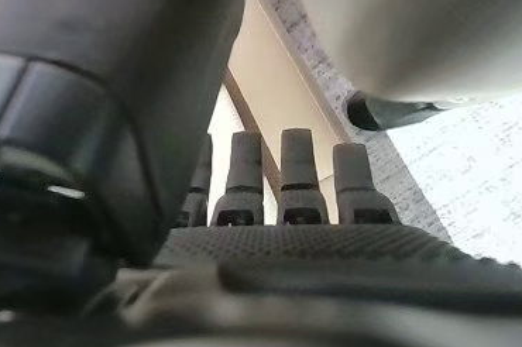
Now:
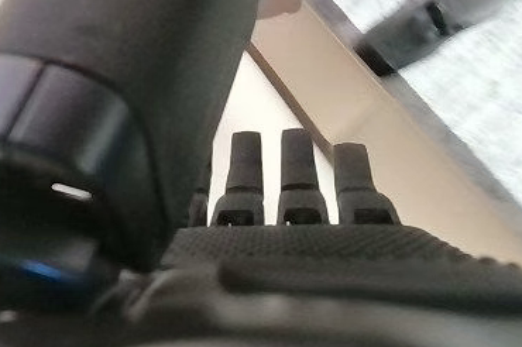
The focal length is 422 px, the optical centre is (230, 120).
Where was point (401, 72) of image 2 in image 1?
[386, 130]
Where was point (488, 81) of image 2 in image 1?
[466, 156]
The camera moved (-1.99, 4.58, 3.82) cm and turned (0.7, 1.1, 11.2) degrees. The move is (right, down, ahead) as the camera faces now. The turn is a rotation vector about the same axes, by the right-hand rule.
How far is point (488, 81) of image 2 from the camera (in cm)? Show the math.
Same point in image 1: (466, 156)
Lens distortion: small
Without the rotation = (466, 156) rotated by (-0.7, -1.1, -11.2) degrees = (459, 115)
Shift in y = 115 - 81 = 34 px
Pixels from centre = 115 - 120 = -5 px
Depth = (focal length × move down - pixels from centre × move ahead) / shift = (422 × 4.58 - (-5) × 3.82) / 34 = (1932.76 - (-19.1)) / 34 = 1951.86 / 34 = 57.4 cm
